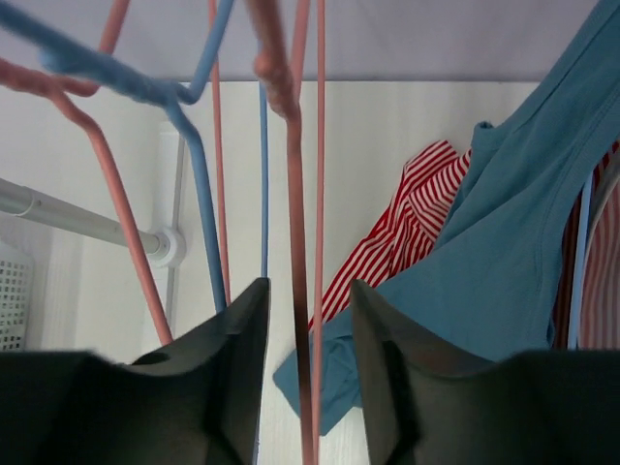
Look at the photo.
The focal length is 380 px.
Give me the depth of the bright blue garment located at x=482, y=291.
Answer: 29.9 centimetres
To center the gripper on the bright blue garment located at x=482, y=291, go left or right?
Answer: right
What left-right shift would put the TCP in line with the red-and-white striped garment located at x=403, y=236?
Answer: right by 11.8 centimetres
